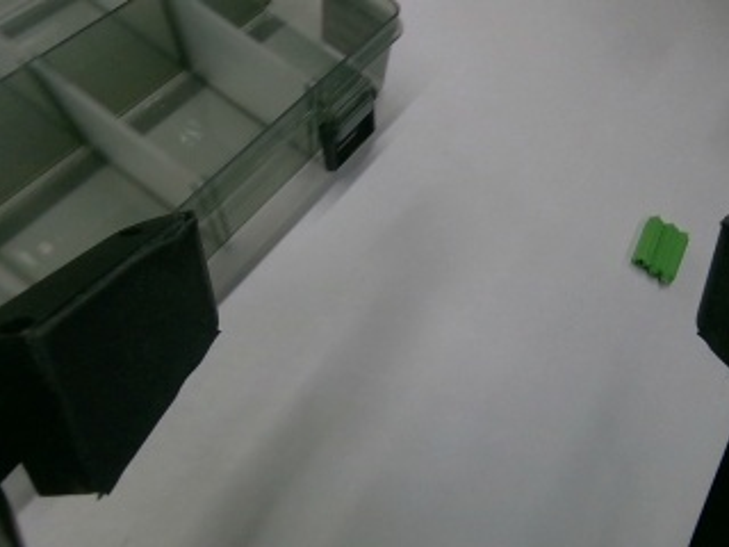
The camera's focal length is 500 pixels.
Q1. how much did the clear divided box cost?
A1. can't tell from a photo

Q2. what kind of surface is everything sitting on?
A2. It's a plain, smooth white or light grey surface.

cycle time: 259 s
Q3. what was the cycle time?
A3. 259 s

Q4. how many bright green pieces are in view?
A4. just one

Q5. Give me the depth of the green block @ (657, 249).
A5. 8.1 inches

